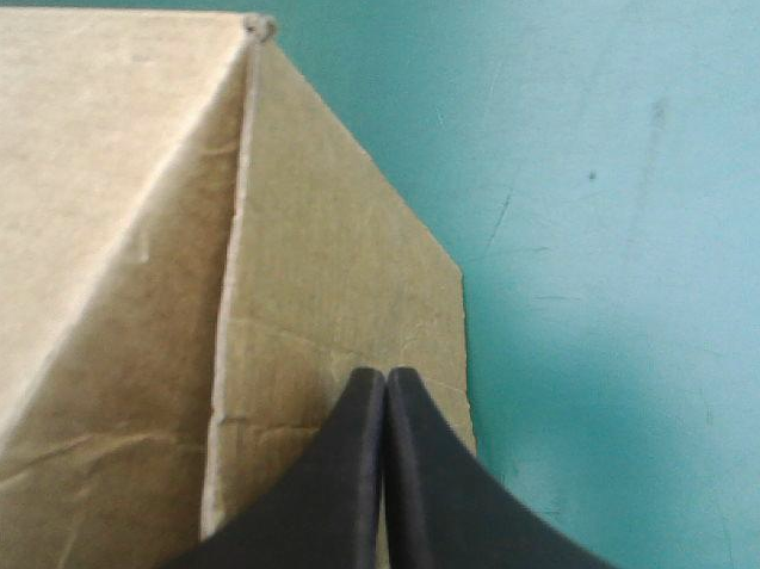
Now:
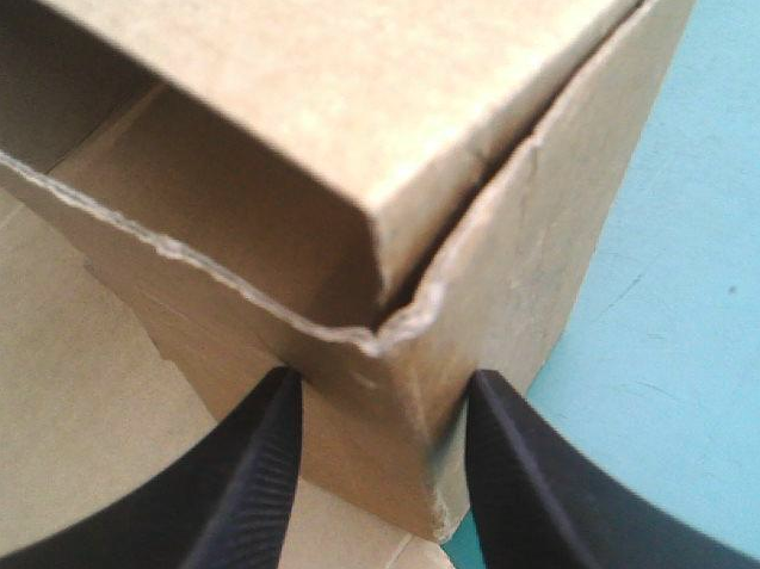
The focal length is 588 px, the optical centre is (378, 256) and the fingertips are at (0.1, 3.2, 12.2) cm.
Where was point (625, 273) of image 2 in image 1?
[495, 201]
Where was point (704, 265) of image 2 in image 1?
[561, 162]
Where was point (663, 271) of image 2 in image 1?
[527, 183]
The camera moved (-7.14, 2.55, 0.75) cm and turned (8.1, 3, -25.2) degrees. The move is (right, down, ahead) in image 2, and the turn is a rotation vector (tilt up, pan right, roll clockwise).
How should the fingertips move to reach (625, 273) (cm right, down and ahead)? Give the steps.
In image 1: (495, 201)
Lens distortion: small
Without the rotation = (495, 201) rotated by (-8.1, -3, 25.2) degrees = (459, 330)
Parallax in x = 459 - 625 = -166 px
Pixels from centre = 459 - 378 = 81 px
Depth = (focal length * move right - pixels from centre * move ahead) / parallax = (588 * (-7.14) - 81 * 0.75) / (-166) = (-4198.32 - 60.75) / (-166) = -4259.07 / (-166) = 25.7 cm
Right of the camera = (x - centre x) * depth / focal length = (625 - 378) * 25.7 / 588 = 10.8 cm
Down from the camera = (y - centre y) * depth / focal length = (273 - 256) * 25.7 / 588 = 0.7 cm
Offset = (right, down, depth) - fingertips = (10.8, 0.7, 25.7) - (0.1, 3.2, 12.2) = (10.7, -2.5, 13.5) cm
Between the fingers? no
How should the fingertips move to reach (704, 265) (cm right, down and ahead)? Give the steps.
In image 1: (561, 162)
Lens distortion: small
Without the rotation = (561, 162) rotated by (-8.1, -3, 25.2) degrees = (532, 322)
Parallax in x = 532 - 704 = -172 px
Pixels from centre = 532 - 378 = 154 px
Depth = (focal length * move right - pixels from centre * move ahead) / parallax = (588 * (-7.14) - 154 * 0.75) / (-172) = (-4198.32 - 115.5) / (-172) = -4313.82 / (-172) = 25.1 cm
Right of the camera = (x - centre x) * depth / focal length = (704 - 378) * 25.1 / 588 = 13.9 cm
Down from the camera = (y - centre y) * depth / focal length = (265 - 256) * 25.1 / 588 = 0.4 cm
Offset = (right, down, depth) - fingertips = (13.9, 0.4, 25.1) - (0.1, 3.2, 12.2) = (13.8, -2.8, 12.9) cm
Between the fingers? no
